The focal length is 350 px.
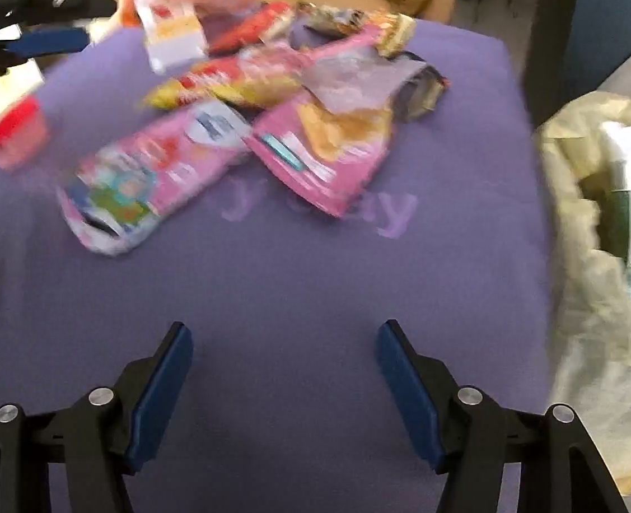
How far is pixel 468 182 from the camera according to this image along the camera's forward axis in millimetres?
168

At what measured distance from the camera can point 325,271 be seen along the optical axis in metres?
0.144

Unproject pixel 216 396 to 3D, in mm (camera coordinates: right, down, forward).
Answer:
(-35, 52, 117)

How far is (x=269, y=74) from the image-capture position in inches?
7.47

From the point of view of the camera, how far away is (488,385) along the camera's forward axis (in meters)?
0.114

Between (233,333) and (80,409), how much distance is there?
0.072 meters

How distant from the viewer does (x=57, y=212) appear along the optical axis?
0.556 feet

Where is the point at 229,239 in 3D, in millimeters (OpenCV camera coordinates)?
(-39, -8, 154)

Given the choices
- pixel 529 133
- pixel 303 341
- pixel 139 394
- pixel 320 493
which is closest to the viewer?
pixel 139 394

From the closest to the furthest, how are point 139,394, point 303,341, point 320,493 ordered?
point 139,394 → point 320,493 → point 303,341

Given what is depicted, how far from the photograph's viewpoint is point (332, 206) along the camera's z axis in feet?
0.487

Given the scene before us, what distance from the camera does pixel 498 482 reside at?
0.050 meters

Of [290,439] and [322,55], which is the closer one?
[290,439]

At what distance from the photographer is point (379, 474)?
0.328 feet

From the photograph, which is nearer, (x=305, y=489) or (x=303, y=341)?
(x=305, y=489)

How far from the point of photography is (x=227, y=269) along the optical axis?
14.6cm

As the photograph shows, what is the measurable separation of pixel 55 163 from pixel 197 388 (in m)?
0.206

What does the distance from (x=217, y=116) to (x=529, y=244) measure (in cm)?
17.8

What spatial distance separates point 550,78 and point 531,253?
646 mm

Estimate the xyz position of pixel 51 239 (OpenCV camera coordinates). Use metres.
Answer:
(-0.152, -0.008, 0.158)

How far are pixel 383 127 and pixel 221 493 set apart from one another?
0.603 ft

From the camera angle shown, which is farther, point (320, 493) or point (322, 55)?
point (322, 55)

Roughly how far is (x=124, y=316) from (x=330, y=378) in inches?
3.59
